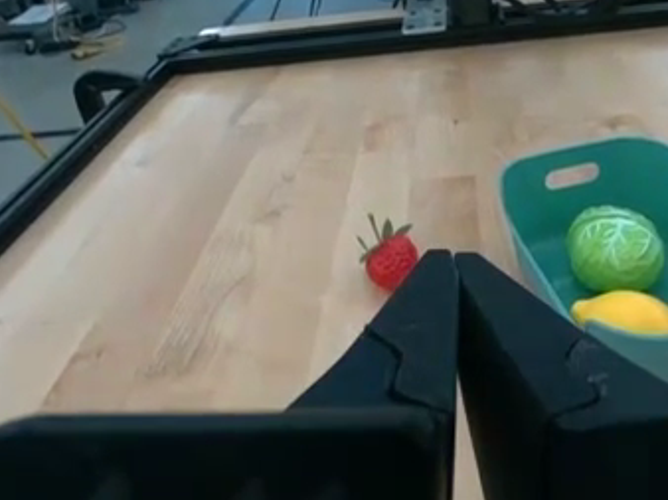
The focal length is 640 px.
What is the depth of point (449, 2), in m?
0.729
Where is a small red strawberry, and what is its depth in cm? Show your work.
Location: (388, 259)
Endpoints: (373, 280), (396, 230)
Apparent span = sqrt((396 - 373)**2 + (280 - 230)**2) = 55 px
Physical span ~ 3.3 cm
Distance from the camera = focal length * physical span / apparent span = 640 * 3.3 / 55 = 38.4 cm
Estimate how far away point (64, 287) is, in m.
0.423
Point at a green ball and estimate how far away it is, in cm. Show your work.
Location: (613, 236)
Endpoints: (568, 249), (663, 249)
Apparent span = 663 - 568 = 95 px
Physical span ~ 4.7 cm
Distance from the camera = focal length * physical span / apparent span = 640 * 4.7 / 95 = 31.7 cm
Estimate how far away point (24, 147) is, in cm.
277.5
